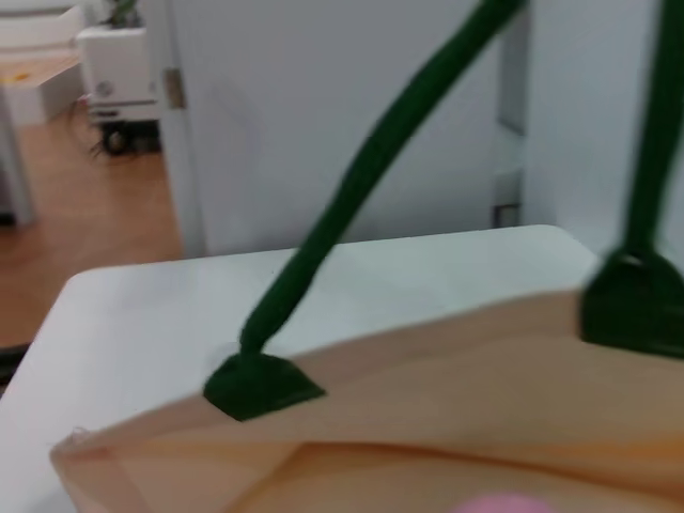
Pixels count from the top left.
**the depth at the surface at (20, 122), in inches? No need to be exact.**
170 inches

**I'm wondering how far the surface at (28, 322) is from the surface at (587, 67). (in inches) No need to be exact.**
81 inches

**need distance the surface at (217, 131) to the surface at (149, 330)
(in inches) No need to be exact.**
11 inches

**Please report the distance between the lens and the surface at (217, 131). (in inches) No need to be exact.**
32 inches

